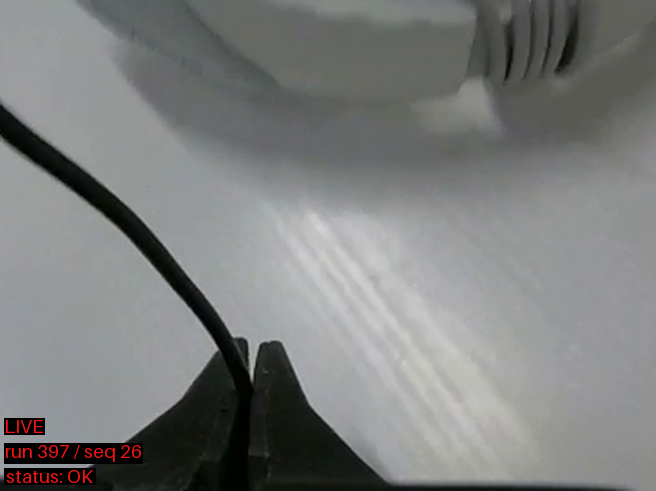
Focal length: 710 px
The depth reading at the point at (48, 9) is 28.7 cm.
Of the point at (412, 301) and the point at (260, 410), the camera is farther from the point at (412, 301).
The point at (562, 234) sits 19.7 cm from the camera.
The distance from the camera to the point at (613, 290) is 18.8 cm.
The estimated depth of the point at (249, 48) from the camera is 18.6 cm.
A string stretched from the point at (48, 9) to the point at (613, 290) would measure 23.9 cm.
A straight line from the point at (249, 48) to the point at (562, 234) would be 9.7 cm long.
